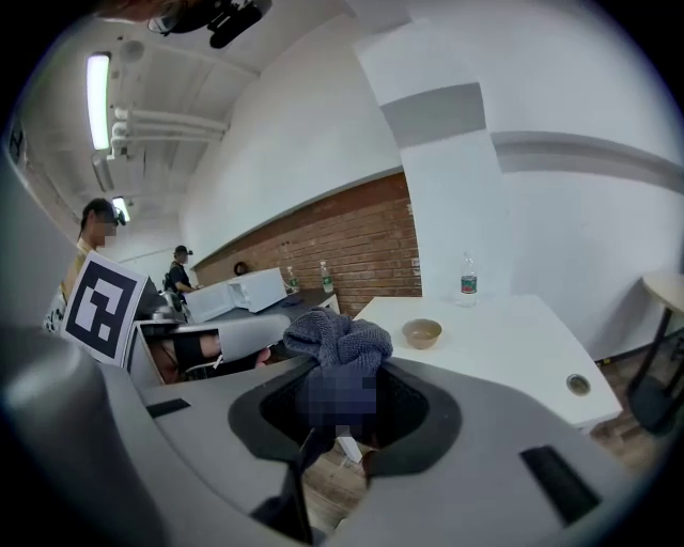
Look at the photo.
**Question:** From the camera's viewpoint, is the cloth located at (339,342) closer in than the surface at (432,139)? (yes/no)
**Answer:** Yes

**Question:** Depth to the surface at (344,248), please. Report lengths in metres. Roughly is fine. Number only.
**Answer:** 1.10

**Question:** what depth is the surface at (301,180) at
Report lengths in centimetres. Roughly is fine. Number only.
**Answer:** 101

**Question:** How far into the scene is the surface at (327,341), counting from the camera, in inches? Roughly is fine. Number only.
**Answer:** 4

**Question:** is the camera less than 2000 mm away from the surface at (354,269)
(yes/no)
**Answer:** Yes

